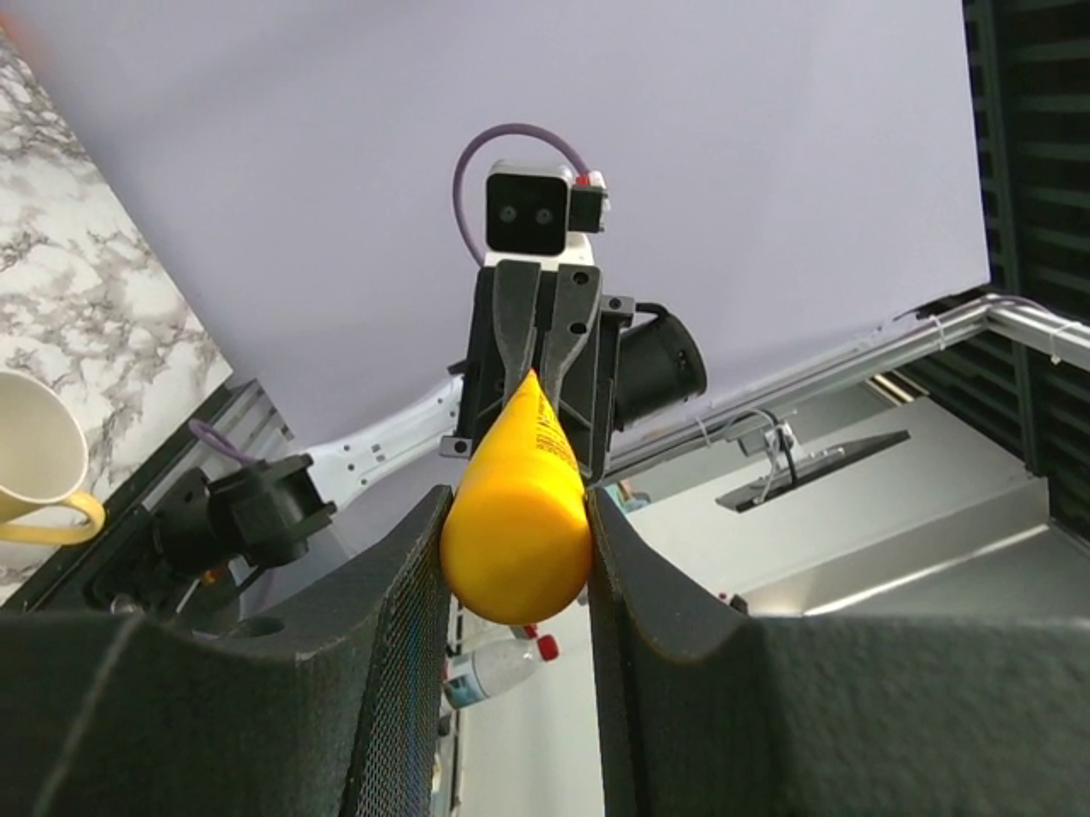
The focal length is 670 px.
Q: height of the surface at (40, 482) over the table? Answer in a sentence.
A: Its height is 8.1 cm.
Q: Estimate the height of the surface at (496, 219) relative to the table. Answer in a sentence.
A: It's 39.7 cm up.
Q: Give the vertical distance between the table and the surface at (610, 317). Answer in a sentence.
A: It's 43.1 cm up.
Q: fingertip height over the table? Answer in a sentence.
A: I'd estimate 38.7 cm.
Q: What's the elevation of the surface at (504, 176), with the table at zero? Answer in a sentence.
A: Its height is 41.0 cm.
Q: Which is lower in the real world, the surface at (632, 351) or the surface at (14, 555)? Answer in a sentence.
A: The surface at (14, 555) is lower.
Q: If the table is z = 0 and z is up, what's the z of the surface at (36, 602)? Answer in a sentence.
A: Its height is 0.0 cm.
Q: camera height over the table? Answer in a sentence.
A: The camera is at 41.3 cm.
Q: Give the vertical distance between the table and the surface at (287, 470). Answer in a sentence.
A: It's 14.6 cm up.
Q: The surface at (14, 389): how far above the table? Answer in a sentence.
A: Its height is 9.9 cm.
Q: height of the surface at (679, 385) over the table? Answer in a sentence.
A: Its height is 45.7 cm.
